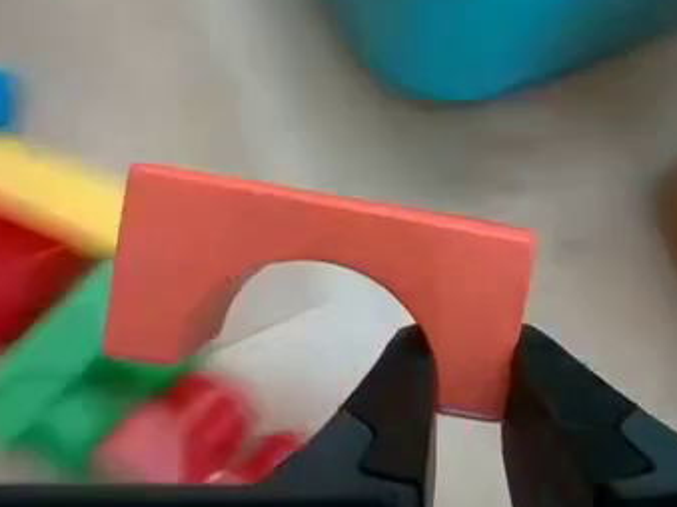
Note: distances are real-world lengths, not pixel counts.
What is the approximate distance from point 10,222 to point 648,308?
0.236m

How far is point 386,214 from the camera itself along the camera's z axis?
0.094m

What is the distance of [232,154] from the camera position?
0.256 metres

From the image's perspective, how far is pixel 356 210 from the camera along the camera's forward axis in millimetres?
94

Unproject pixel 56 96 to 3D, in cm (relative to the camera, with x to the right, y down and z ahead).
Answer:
(-10.6, -6.0, 25.6)

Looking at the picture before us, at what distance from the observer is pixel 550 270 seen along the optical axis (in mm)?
254

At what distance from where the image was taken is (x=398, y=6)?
0.203 meters

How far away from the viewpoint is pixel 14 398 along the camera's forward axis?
192 mm

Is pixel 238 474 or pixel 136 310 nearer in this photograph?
pixel 136 310

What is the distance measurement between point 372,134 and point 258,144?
4.6cm

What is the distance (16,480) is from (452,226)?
0.183 metres

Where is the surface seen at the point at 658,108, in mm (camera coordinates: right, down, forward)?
(148, -67, 285)

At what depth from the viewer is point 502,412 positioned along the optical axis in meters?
0.096

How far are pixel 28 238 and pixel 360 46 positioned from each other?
0.134 m

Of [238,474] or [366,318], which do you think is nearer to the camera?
[238,474]

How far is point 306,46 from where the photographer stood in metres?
0.276

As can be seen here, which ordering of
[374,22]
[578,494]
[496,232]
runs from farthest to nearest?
[374,22], [496,232], [578,494]

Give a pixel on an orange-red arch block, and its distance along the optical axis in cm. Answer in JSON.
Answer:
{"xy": [326, 232], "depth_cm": 9.5}
